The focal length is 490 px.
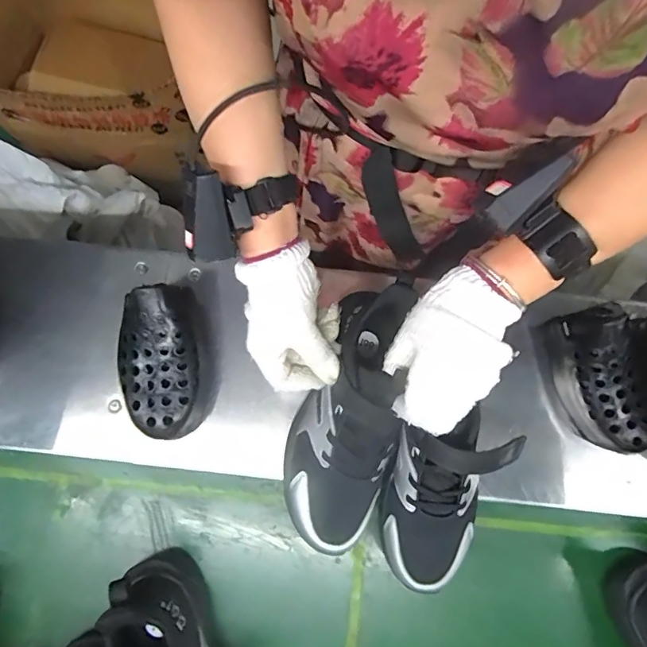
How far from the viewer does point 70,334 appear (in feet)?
1.78

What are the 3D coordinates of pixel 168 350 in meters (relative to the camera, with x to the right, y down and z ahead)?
(-0.146, 0.026, 0.458)

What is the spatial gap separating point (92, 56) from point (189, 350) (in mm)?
953

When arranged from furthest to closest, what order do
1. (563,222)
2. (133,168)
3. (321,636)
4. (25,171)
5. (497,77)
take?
(133,168) → (25,171) → (321,636) → (563,222) → (497,77)

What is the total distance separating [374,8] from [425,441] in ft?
1.08

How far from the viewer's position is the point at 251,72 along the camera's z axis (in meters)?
0.36

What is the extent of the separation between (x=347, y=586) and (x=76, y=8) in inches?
50.11

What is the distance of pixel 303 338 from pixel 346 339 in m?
0.05

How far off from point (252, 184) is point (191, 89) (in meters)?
0.08

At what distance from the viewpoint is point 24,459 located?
52.3 centimetres

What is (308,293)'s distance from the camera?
41.4 cm

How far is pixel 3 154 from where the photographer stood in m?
0.77

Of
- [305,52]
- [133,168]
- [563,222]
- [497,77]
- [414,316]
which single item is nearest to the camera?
[497,77]

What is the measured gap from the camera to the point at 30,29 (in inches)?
39.96

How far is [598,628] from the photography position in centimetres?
51.5

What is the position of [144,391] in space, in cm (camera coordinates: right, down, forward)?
(-17.1, 6.5, 46.2)

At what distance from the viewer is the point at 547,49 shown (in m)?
0.23

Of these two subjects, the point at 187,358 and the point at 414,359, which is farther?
the point at 187,358

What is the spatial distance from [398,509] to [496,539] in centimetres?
16.8

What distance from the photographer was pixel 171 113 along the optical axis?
3.119 feet

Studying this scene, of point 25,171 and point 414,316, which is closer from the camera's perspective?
point 414,316

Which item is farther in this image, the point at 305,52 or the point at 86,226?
the point at 86,226

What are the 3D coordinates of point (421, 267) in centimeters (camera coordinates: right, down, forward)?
(11.9, -6.8, 59.0)
